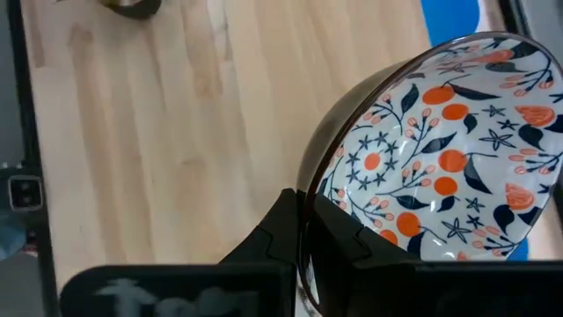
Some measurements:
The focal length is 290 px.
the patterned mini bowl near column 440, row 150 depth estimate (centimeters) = 15.2
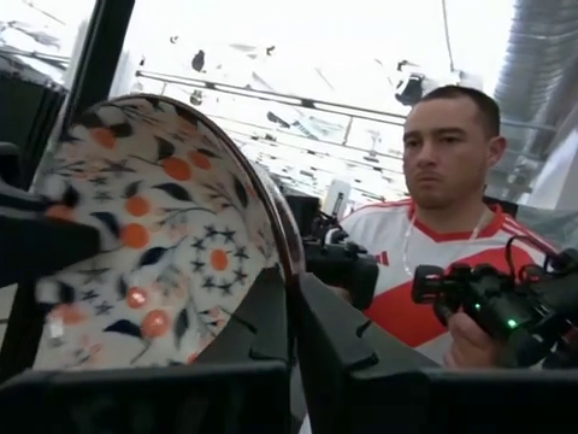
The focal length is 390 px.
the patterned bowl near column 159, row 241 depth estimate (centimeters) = 17.4
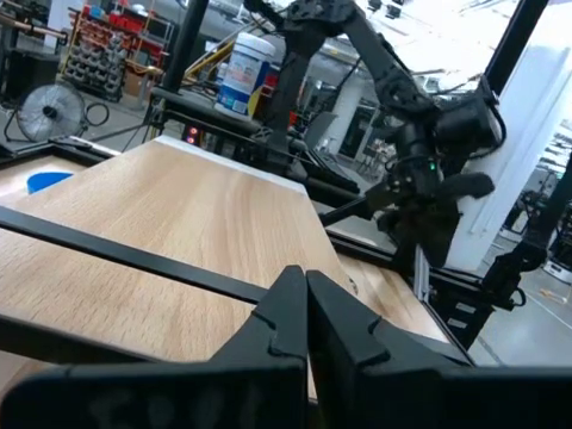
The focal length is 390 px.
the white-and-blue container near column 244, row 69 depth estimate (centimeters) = 104.4
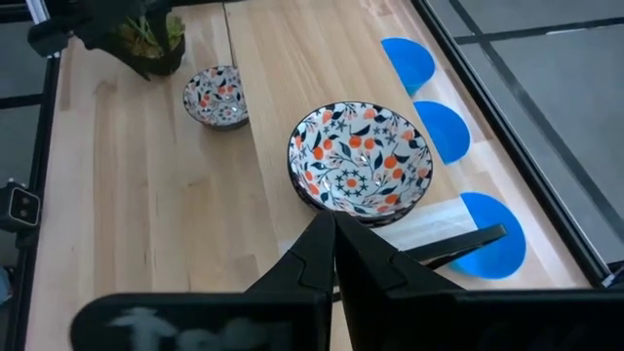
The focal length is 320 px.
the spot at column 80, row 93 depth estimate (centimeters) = 53.7
